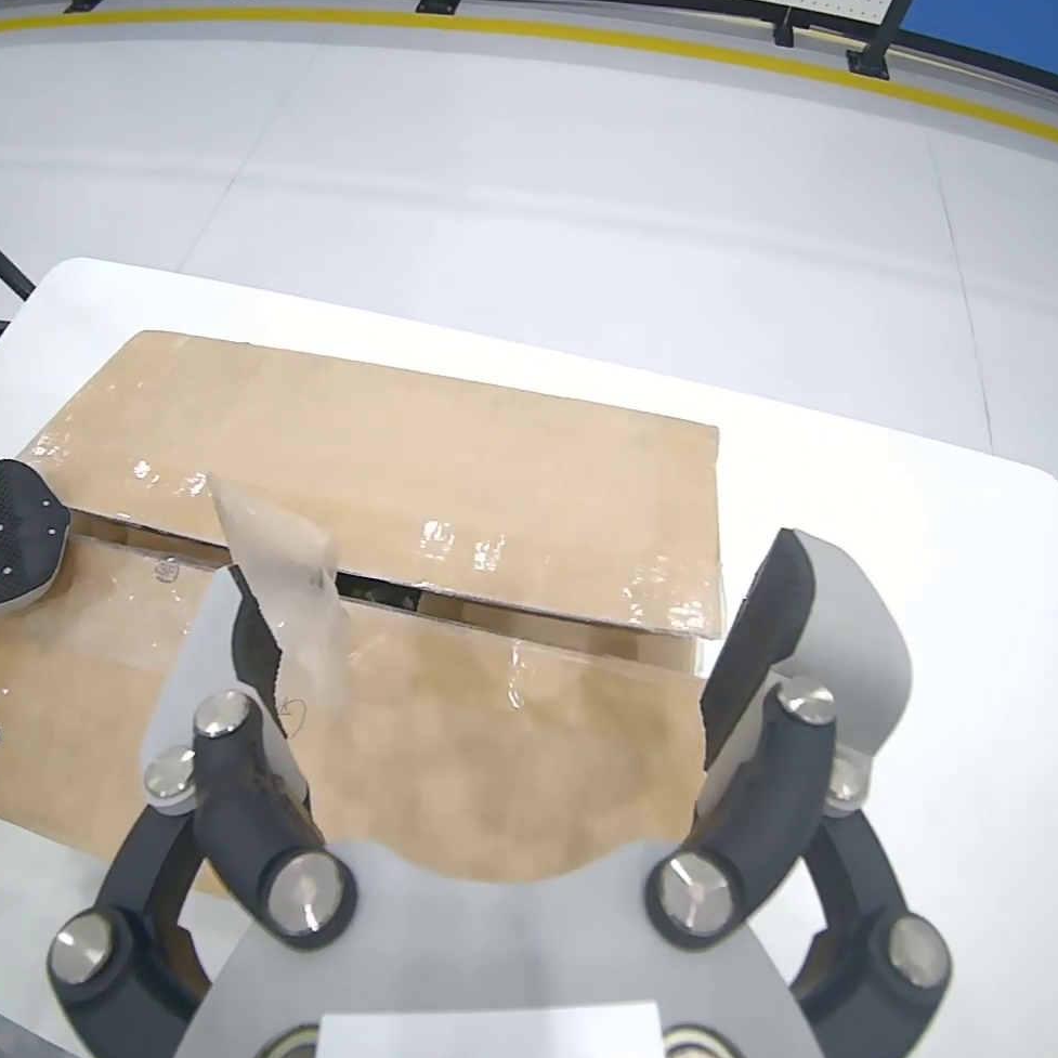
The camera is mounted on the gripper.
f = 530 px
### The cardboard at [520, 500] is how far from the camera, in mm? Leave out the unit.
241

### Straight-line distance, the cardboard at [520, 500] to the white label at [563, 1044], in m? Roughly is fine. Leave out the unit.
0.20

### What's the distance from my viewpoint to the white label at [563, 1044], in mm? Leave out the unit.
51

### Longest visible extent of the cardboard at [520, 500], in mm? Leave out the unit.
321

